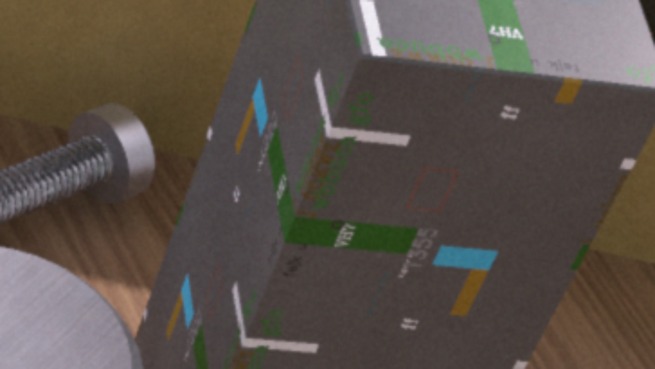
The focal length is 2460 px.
Question: Does the spot at pixel (459, 200) sit beyond the 300 millimetres mark from the camera?
Answer: yes

Question: Is the spot at pixel (432, 35) nearer the camera than the bolt @ (87, 162), or is it the reverse?
Answer: the spot at pixel (432, 35)

Question: Work out whether the spot at pixel (189, 258) or the spot at pixel (434, 56) is the more distant one.
Answer: the spot at pixel (189, 258)

Question: the depth at the box @ (382, 220)?
Answer: approximately 586 millimetres

Question: what is distance of the spot at pixel (443, 346) to the camera
Answer: approximately 624 millimetres

Question: Measure the box @ (382, 220) to the bolt @ (87, 162), straight line.
Answer: approximately 201 millimetres

Question: Find the depth of the spot at pixel (146, 278).
Answer: approximately 768 millimetres

Question: Is the camera more than 1000 millimetres away from the spot at pixel (186, 247)?
Answer: no

